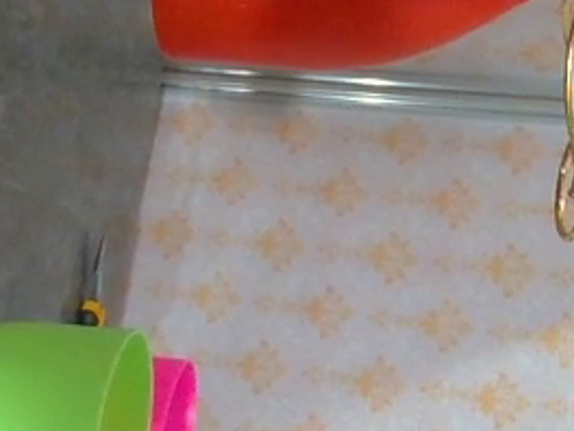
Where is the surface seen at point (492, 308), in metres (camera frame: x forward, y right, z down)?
(0.932, 0.215, 0.100)

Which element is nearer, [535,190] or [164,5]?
[164,5]

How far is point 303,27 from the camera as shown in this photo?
0.248 metres

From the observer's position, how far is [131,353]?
330 millimetres

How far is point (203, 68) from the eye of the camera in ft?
3.369

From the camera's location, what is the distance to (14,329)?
0.316 meters

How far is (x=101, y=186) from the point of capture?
2.621 feet

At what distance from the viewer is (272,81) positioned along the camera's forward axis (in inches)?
40.44

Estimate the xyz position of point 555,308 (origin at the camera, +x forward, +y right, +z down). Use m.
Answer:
(0.930, 0.279, 0.099)

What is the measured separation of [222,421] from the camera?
34.99 inches

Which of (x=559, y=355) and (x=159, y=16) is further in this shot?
(x=559, y=355)

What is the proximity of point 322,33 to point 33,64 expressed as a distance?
41.5cm

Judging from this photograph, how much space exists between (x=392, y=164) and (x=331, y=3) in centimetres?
76.8

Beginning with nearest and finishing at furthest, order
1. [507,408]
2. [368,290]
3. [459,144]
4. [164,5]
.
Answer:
[164,5] < [507,408] < [368,290] < [459,144]

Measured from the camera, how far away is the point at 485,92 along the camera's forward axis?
100.7cm

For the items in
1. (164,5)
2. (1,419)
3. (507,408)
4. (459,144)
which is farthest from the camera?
(459,144)

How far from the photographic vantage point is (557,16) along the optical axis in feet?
2.966

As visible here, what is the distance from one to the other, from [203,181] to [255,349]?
0.211m

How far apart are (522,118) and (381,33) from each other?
31.63 inches

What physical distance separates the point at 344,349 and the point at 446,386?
0.365 feet

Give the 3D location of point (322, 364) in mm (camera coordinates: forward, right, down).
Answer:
(913, 37, 159)

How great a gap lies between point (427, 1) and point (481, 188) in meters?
0.762

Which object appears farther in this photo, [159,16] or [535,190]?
[535,190]
